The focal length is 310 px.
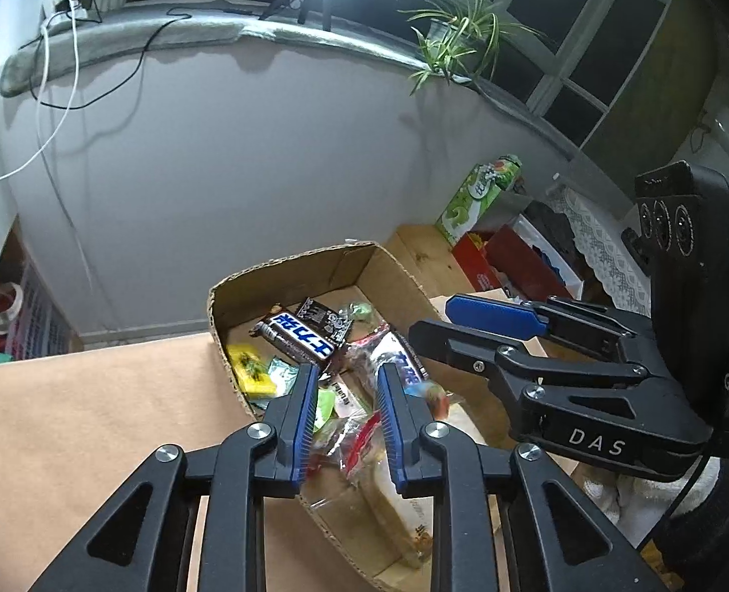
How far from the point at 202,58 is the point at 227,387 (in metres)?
0.461

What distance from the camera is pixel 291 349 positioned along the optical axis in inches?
9.13

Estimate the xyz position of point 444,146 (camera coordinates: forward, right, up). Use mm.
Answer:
(671, 200, 364)

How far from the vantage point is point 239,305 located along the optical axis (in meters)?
0.227

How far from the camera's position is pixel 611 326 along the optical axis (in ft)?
0.395

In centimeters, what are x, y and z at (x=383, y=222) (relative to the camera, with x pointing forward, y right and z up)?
(83.9, 5.4, 20.4)

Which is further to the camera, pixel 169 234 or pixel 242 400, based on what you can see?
pixel 169 234

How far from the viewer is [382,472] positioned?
183 millimetres

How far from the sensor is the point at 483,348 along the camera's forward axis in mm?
122

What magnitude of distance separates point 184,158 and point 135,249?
25.6cm

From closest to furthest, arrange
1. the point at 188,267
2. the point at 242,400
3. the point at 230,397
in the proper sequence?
1. the point at 242,400
2. the point at 230,397
3. the point at 188,267

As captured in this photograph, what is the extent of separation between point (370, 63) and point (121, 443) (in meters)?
0.620

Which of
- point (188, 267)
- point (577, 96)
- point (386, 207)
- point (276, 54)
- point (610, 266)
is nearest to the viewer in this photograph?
point (276, 54)

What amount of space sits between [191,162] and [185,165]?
0.50 inches

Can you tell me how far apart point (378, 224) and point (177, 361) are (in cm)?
69.9

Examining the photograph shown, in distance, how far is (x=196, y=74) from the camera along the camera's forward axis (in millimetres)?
328

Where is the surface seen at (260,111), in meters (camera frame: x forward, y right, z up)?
(0.435, -0.174, 0.317)

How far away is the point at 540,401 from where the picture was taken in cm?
7.8

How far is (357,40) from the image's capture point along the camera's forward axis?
39.7 centimetres

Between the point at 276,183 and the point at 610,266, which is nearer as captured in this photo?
the point at 276,183

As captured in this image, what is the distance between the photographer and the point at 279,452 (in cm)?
7.4

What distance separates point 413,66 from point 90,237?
0.737 metres

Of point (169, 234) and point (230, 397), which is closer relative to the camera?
point (230, 397)
